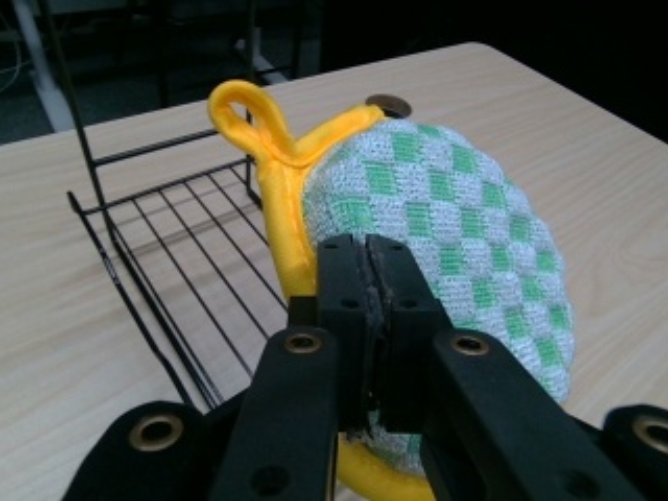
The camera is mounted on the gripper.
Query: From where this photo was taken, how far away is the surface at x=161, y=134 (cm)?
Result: 39.5 centimetres
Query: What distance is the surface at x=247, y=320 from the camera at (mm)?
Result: 278 millimetres
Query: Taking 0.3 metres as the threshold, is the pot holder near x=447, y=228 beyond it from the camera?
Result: no
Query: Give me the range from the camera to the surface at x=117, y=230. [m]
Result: 0.308 metres
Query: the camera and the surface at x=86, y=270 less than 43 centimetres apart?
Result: yes
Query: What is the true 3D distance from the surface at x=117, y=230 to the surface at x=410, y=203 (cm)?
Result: 25.0 centimetres
